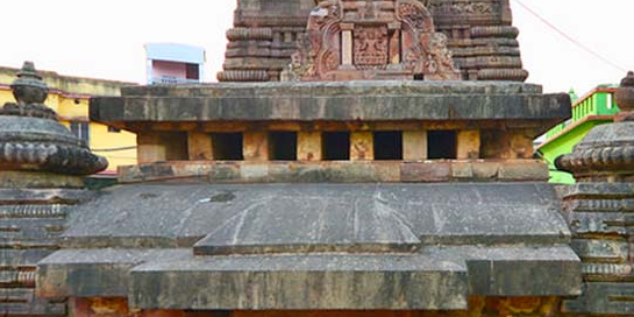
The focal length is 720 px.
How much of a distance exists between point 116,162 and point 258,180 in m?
26.6

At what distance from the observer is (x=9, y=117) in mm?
7081

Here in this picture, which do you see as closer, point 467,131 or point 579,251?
point 579,251

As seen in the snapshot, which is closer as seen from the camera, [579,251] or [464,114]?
[579,251]

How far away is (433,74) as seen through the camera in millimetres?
9194

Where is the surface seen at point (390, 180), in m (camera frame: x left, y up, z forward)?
(-0.79, -0.23, 7.56)

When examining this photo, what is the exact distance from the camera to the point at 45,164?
6799 millimetres

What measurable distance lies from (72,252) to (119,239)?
0.38m

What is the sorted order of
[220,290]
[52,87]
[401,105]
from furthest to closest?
[52,87]
[401,105]
[220,290]

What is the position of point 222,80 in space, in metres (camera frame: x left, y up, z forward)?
(1.31, 1.09, 10.56)

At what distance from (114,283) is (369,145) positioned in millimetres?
3154

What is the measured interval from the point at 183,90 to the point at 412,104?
2438mm

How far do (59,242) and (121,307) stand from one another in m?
0.78

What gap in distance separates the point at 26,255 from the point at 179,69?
38229 mm

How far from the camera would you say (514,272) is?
5322 mm

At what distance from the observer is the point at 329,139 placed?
8022mm

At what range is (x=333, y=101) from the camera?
759 cm

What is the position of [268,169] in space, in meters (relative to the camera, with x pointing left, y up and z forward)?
(0.49, -0.13, 7.70)

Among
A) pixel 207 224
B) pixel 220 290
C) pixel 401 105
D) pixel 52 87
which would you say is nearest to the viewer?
pixel 220 290

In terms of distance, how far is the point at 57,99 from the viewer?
3094cm

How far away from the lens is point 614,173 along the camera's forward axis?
6.07 meters

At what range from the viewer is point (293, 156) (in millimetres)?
8119
